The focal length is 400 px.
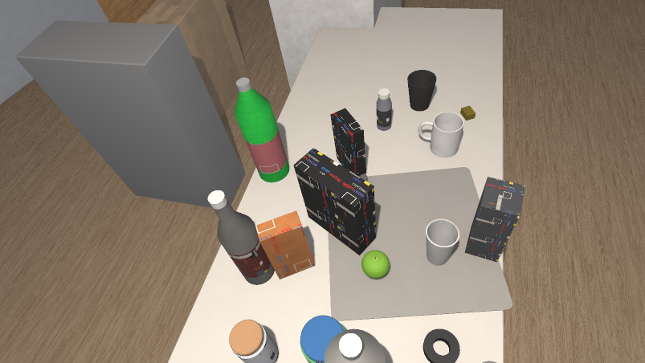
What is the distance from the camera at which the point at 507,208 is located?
28.80 inches

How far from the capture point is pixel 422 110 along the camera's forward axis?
1.181 meters

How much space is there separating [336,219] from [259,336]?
0.956 feet

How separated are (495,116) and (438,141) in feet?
0.770

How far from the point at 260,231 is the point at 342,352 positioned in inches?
13.20

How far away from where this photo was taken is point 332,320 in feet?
2.418

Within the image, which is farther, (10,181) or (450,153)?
(10,181)

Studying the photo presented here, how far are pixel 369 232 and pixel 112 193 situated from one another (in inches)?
70.91

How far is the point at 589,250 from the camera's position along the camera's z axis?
164.5 cm

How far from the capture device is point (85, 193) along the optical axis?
2.209 meters

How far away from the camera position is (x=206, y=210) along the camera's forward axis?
2030 mm

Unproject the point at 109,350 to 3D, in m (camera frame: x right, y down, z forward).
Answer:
(-0.887, 0.705, 1.650)

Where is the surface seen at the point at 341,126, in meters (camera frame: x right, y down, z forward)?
(0.046, -0.132, 0.949)

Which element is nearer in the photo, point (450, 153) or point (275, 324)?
point (275, 324)

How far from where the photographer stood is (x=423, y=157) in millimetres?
1077

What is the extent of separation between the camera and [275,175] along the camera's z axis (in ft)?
3.508
